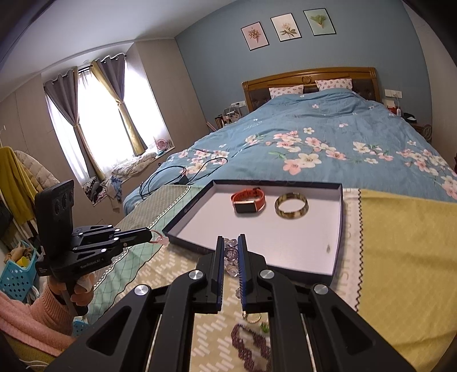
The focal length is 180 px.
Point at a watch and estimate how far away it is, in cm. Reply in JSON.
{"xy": [243, 205], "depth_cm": 33.0}
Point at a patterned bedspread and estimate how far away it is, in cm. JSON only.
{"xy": [332, 134], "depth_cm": 75.7}
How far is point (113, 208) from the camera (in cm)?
182.4
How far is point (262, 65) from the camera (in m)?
1.827
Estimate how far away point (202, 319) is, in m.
0.187
